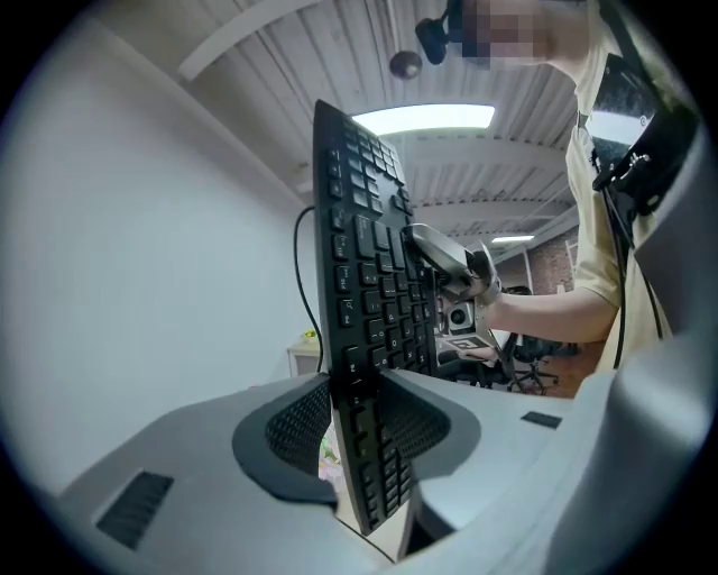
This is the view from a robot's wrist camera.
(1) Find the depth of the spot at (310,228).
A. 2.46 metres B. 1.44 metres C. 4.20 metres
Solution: A
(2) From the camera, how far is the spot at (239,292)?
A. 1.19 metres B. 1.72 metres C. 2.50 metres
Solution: A
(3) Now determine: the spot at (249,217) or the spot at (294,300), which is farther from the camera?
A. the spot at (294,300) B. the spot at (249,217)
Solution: A
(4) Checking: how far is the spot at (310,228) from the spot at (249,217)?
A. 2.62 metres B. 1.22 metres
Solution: B
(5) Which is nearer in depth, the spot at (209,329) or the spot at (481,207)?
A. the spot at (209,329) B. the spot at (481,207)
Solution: A
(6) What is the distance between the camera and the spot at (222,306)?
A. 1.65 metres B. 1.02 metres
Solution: B
